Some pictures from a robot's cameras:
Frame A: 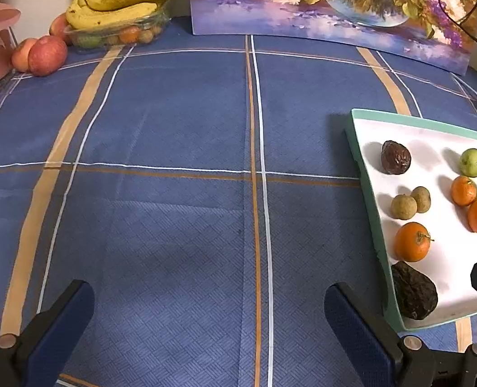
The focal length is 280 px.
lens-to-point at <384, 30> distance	40 cm
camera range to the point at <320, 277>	22 cm
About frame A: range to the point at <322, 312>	20 cm
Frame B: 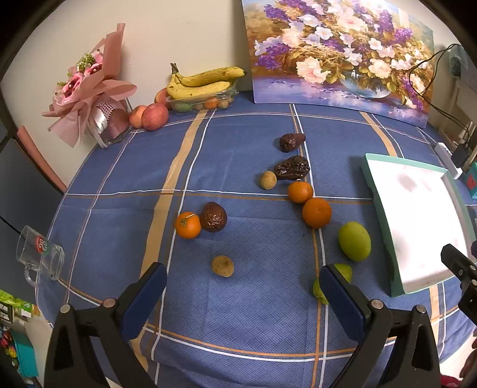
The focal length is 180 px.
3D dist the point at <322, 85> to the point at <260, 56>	17 cm
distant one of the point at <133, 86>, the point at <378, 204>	the point at <133, 86>
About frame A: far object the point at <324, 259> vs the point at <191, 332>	the point at <324, 259>
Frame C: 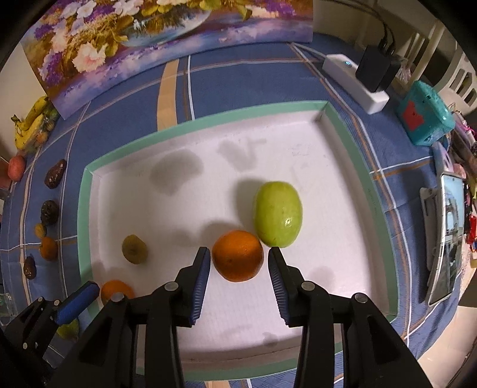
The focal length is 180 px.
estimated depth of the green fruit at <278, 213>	12 cm
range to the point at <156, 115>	20 cm
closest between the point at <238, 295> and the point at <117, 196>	the point at <238, 295>
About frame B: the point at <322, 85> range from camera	35 cm
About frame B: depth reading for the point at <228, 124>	37 cm
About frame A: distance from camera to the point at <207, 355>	18 cm
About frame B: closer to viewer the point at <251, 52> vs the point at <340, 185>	the point at <340, 185>
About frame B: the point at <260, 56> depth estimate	32 cm
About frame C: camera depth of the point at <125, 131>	20 cm
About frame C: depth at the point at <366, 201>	14 cm
